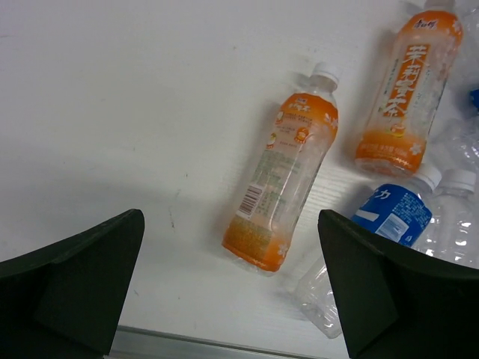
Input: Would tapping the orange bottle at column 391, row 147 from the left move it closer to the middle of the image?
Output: No
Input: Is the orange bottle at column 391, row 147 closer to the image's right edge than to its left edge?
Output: Yes
